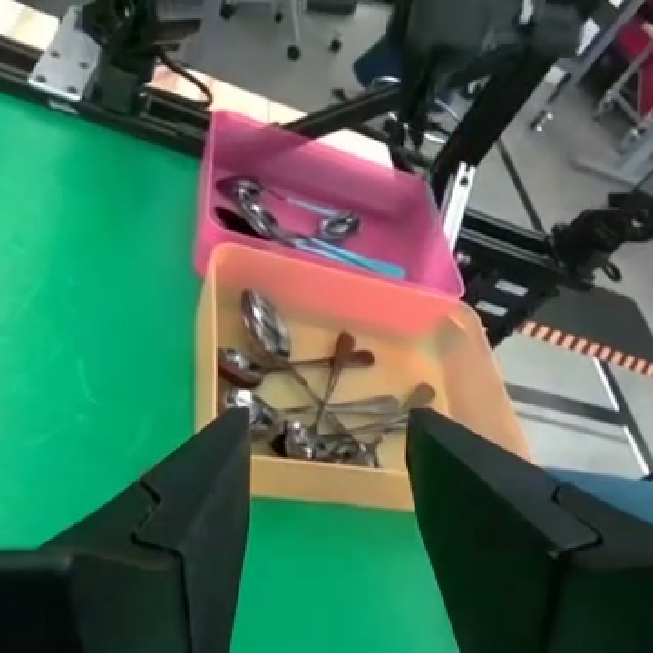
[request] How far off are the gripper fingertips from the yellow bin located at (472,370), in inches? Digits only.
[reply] 17.2
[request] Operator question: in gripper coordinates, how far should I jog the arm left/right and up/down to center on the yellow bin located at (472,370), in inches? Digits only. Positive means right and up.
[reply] (6.3, -6.0)
